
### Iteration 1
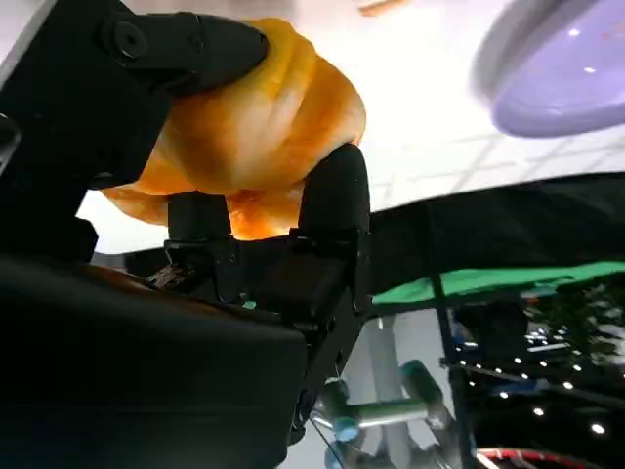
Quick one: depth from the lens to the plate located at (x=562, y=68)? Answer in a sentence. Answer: Seen from the camera, the plate located at (x=562, y=68) lies at a depth of 245 mm.
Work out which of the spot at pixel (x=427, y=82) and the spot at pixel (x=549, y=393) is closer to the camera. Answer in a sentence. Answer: Between the spot at pixel (x=549, y=393) and the spot at pixel (x=427, y=82), the nearer to the camera turns out to be the spot at pixel (x=427, y=82).

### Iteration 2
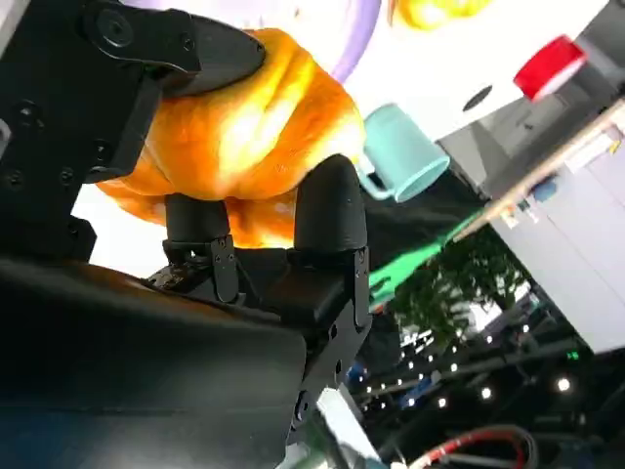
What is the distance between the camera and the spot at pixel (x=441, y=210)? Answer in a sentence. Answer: Looking through the camera, the spot at pixel (x=441, y=210) is about 1038 mm away.

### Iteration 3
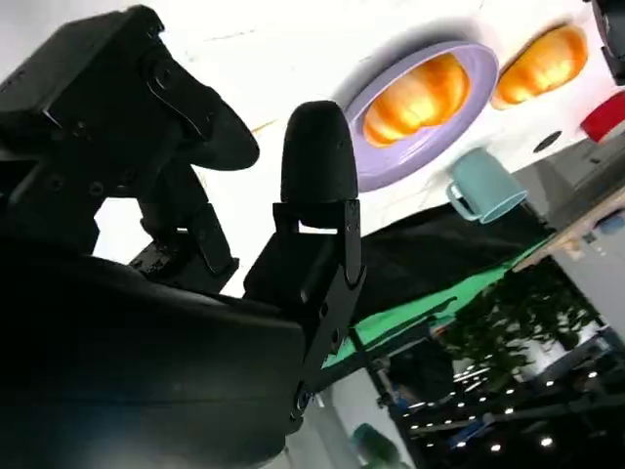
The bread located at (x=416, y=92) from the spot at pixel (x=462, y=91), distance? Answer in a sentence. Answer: The spot at pixel (x=462, y=91) lies at a distance from the bread located at (x=416, y=92) of about 47 mm.
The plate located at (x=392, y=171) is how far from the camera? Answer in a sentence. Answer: Looking through the camera, the plate located at (x=392, y=171) is about 464 mm away.
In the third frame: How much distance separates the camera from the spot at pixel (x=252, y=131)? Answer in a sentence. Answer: Along the camera's viewing axis, the spot at pixel (x=252, y=131) is 314 mm out.
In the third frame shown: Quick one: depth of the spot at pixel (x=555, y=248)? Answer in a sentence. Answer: Looking through the camera, the spot at pixel (x=555, y=248) is about 2056 mm away.
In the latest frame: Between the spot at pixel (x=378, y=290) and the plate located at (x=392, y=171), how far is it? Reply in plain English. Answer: Straight-line distance, the plate located at (x=392, y=171) to the spot at pixel (x=378, y=290): 590 mm.
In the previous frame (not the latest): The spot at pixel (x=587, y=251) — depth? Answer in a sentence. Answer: From the lens, the spot at pixel (x=587, y=251) is about 2011 mm away.
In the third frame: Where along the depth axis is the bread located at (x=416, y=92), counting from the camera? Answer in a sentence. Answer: The distance between the lens and the bread located at (x=416, y=92) is 317 mm.
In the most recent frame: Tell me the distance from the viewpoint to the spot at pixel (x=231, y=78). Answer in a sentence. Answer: The distance between the lens and the spot at pixel (x=231, y=78) is 262 mm.
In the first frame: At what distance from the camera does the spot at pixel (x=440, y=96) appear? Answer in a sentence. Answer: In camera coordinates, the spot at pixel (x=440, y=96) has a depth of 272 mm.
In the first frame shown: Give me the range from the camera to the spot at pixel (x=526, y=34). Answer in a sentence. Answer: In camera coordinates, the spot at pixel (x=526, y=34) has a depth of 216 mm.
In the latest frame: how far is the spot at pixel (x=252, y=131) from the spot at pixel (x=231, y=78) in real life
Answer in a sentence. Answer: The distance separating the spot at pixel (x=231, y=78) and the spot at pixel (x=252, y=131) is roughly 57 mm.
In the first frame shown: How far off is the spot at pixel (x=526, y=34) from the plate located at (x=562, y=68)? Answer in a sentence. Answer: distance from the plate located at (x=562, y=68) to the spot at pixel (x=526, y=34) is roughly 49 mm
